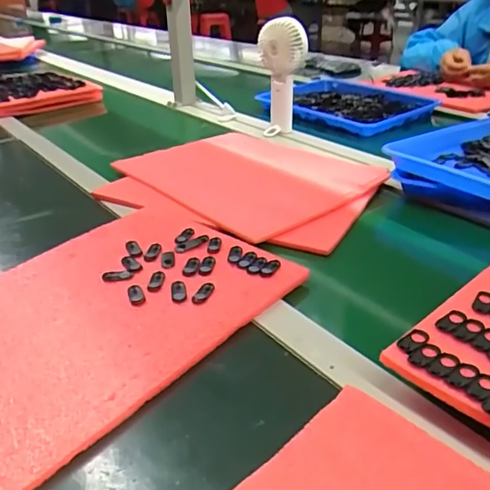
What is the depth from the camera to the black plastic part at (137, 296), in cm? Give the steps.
Edges: (136, 285), (136, 305)
True size across the line of sight ≈ 2.0 cm
Size in pixels = 305 − 285 = 20 px
Focal length ≈ 500 px
Distance = focal length × true size ÷ size in pixels = 500 × 2.0 ÷ 20 = 50.0 cm
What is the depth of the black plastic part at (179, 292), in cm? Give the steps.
Edges: (178, 281), (178, 303)
True size across the line of sight ≈ 2.2 cm
Size in pixels = 303 − 281 = 22 px
Distance = focal length × true size ÷ size in pixels = 500 × 2.2 ÷ 22 = 50.0 cm
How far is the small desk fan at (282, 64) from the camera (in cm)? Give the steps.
Edges: (281, 17), (288, 133)
True size across the line of sight ≈ 21.1 cm
Size in pixels = √((288 − 281)² + (133 − 17)²) = 116 px
Distance = focal length × true size ÷ size in pixels = 500 × 21.1 ÷ 116 = 90.9 cm
